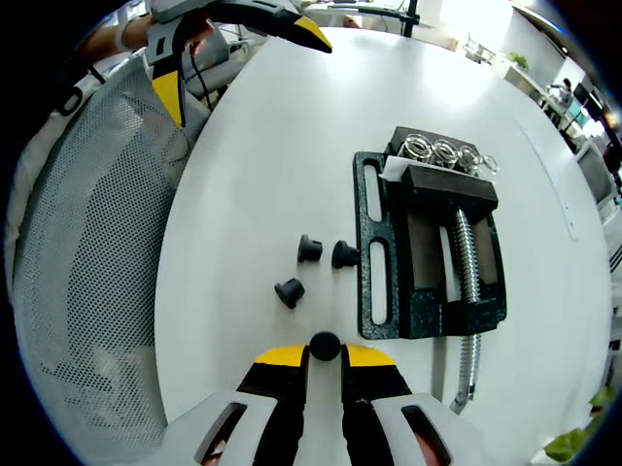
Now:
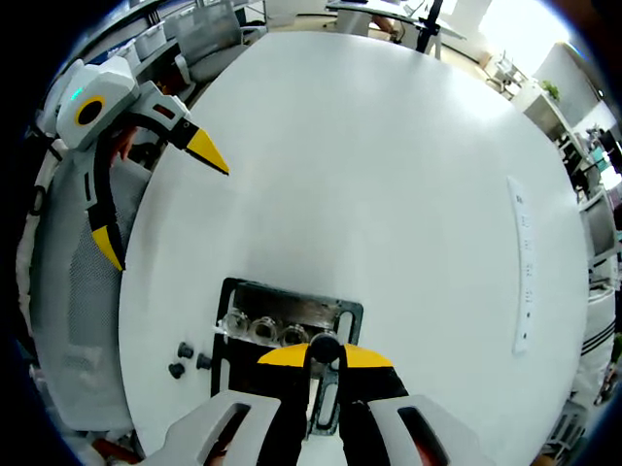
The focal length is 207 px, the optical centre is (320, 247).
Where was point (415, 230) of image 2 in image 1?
[475, 132]
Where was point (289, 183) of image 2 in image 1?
[374, 98]
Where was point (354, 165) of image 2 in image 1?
[415, 93]
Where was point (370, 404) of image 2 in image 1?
on the gripper
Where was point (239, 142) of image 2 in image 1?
[312, 78]
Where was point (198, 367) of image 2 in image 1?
[333, 265]
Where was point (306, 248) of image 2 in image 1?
hidden
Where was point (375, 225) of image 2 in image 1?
[450, 126]
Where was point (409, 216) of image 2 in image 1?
[467, 124]
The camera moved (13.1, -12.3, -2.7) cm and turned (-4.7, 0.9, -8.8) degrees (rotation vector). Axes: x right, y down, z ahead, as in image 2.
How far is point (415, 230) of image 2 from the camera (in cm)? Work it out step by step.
Same point in image 1: (475, 132)
Lens distortion: too large to triangulate
Depth by eye ≈ 21.4 cm
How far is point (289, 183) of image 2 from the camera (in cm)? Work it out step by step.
Same point in image 1: (374, 98)
Lens distortion: too large to triangulate
Depth by eye ≈ 22.2 cm
